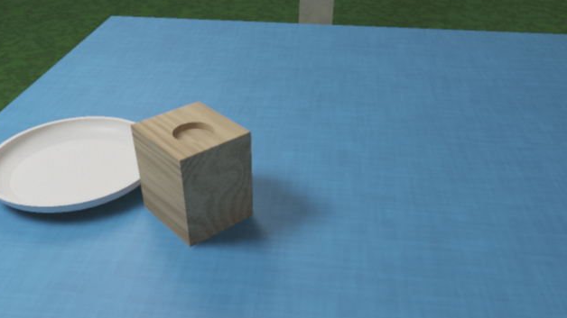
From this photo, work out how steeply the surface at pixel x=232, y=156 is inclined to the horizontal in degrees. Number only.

90

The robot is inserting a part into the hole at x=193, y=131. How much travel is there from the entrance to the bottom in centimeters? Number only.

0.6

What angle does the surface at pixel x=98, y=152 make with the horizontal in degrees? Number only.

0

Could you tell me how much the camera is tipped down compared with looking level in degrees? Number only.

32

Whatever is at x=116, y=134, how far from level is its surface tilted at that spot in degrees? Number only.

29

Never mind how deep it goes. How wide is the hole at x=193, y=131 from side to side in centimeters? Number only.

3.0

